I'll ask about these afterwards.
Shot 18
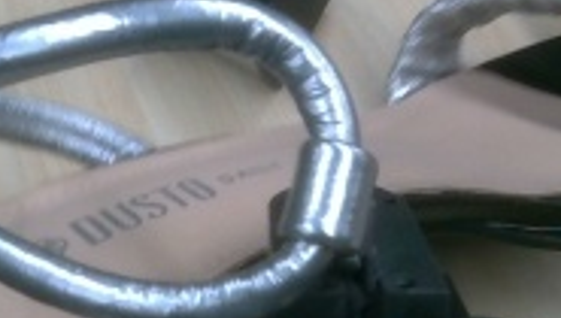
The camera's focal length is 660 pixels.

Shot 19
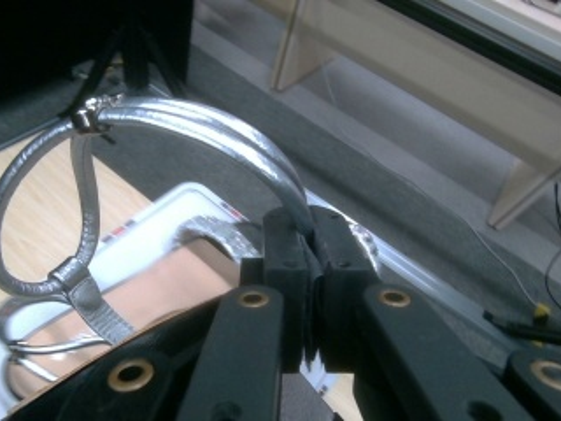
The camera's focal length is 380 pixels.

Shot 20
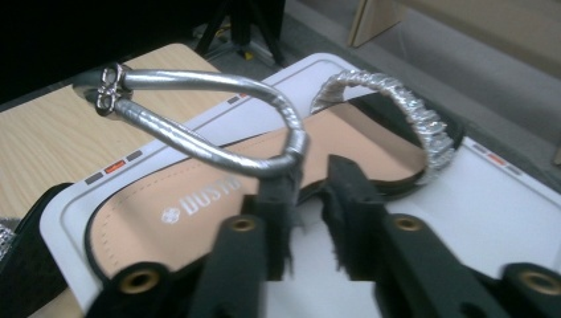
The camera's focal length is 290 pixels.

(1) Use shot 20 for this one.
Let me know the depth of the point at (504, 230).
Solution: 18.8 centimeters
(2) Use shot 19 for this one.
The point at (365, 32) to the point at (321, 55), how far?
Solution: 44.3 centimeters
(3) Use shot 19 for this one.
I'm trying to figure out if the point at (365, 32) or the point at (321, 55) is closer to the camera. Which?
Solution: The point at (365, 32)
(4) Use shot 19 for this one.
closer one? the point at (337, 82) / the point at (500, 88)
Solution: The point at (500, 88)
